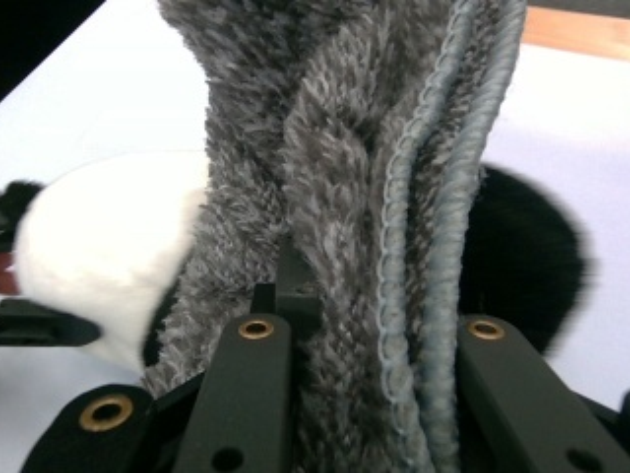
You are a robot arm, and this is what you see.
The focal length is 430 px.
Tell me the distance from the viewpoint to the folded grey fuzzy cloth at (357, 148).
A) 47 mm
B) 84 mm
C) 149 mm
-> B)
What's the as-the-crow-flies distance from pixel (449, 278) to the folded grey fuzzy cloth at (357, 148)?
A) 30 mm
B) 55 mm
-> A)
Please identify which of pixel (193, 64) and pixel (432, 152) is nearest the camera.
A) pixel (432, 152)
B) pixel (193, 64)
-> A)
